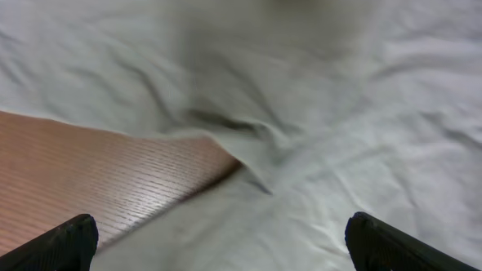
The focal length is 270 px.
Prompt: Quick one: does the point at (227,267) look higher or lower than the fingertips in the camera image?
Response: Lower.

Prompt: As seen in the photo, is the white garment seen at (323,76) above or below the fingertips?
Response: Above.

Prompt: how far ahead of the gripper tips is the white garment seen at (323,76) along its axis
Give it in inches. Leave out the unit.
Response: 7.0

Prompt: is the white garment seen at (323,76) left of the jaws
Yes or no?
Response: No.

